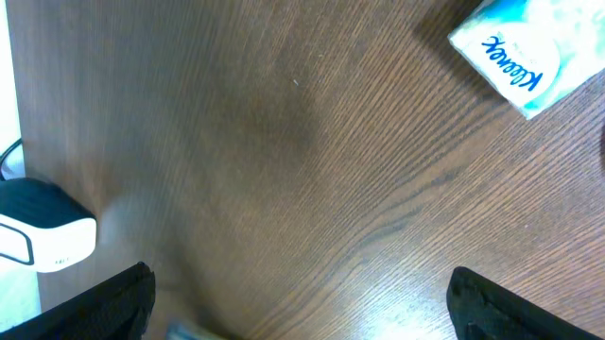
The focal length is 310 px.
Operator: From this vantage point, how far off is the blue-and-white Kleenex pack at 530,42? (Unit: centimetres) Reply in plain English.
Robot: About 12.1 cm.
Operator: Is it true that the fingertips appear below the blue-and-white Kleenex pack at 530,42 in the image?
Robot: Yes.
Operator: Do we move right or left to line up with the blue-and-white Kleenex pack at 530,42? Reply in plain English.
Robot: Pretty sure it's right.
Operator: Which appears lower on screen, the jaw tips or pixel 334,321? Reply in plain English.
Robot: Pixel 334,321 is lower in the camera image.
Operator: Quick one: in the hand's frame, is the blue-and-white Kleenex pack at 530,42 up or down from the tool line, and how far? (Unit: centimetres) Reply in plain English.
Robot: Target offset 6.7 cm up.
